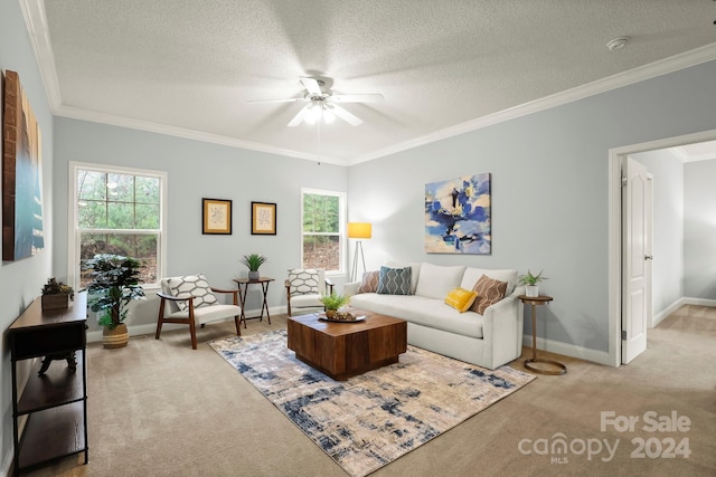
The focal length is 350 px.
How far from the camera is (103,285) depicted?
3.86 meters

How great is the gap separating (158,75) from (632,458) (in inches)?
181

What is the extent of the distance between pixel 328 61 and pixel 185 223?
3184mm

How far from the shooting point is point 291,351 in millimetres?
3820

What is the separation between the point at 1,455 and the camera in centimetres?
168

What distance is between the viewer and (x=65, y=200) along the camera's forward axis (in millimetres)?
4102

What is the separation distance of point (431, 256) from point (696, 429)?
3201mm

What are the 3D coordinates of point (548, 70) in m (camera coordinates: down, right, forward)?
(-1.52, 1.72, 3.16)

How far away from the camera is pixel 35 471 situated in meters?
1.86

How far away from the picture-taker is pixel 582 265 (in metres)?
3.56

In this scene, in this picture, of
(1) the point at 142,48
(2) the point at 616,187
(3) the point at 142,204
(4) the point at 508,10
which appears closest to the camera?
(4) the point at 508,10

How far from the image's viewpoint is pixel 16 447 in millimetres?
1742

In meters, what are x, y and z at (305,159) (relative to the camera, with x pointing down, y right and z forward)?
(-1.40, -0.92, 6.16)

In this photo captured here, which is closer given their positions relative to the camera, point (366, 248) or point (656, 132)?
point (656, 132)

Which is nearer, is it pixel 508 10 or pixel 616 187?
pixel 508 10

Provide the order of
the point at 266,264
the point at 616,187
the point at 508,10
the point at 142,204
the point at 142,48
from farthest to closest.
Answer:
the point at 266,264 > the point at 142,204 > the point at 616,187 > the point at 142,48 > the point at 508,10

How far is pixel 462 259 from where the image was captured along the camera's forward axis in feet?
15.4

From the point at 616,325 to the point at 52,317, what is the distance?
4484 mm

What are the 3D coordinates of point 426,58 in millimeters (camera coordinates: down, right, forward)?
(-1522, 581, 2955)

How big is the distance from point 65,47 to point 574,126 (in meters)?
4.66

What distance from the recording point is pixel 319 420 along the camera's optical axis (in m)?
2.38

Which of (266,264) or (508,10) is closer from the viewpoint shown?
(508,10)

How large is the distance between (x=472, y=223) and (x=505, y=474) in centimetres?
311
